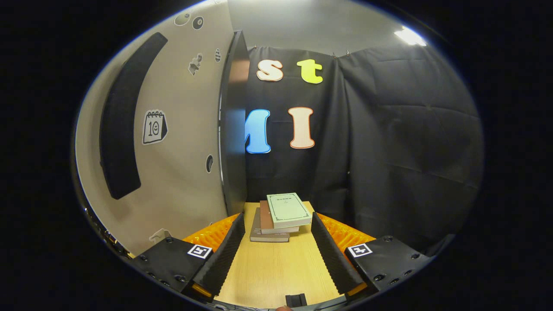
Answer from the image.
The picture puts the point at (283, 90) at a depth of 76.8 cm.
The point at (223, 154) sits 32.6 cm from the camera.
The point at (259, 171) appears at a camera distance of 79.9 cm.
